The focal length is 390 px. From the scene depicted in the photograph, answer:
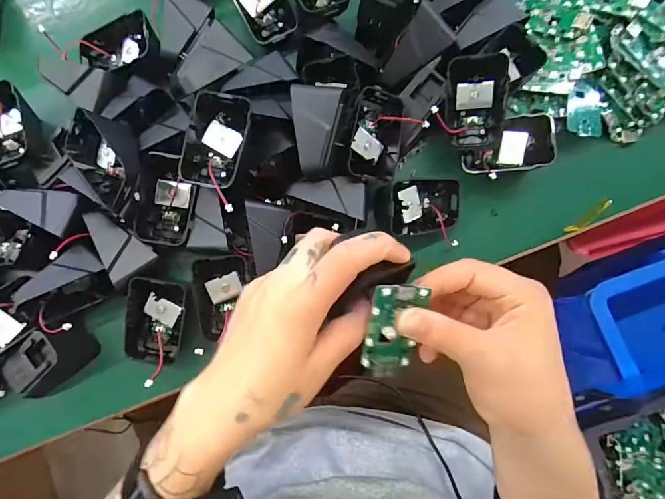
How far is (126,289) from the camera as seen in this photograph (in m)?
0.289

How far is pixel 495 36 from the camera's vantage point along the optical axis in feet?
1.059

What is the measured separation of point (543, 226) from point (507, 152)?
11.7 cm

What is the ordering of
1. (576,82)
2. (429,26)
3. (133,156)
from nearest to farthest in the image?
(133,156) < (429,26) < (576,82)

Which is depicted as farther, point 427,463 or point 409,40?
point 427,463

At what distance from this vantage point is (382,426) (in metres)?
0.399

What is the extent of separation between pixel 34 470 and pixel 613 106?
3.177 feet

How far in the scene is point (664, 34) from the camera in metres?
0.342

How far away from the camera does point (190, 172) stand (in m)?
0.288

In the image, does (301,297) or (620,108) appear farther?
(620,108)

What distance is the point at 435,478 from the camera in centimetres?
37.1

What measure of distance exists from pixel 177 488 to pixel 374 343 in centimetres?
14.3

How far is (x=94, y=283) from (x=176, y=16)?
229mm

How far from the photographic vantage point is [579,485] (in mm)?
246

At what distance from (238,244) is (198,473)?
168 mm

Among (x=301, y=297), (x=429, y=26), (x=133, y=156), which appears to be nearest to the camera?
(x=301, y=297)

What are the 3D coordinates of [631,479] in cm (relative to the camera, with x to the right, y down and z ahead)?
(27.2, 21.1, 37.1)

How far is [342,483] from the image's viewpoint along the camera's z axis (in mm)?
317

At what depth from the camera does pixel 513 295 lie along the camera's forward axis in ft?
0.741

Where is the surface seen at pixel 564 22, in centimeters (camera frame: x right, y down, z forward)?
(20.2, -19.9, 35.1)

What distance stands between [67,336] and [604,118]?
0.494 m

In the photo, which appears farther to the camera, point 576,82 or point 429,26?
point 576,82

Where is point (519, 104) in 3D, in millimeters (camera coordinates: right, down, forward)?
(167, -131, 359)
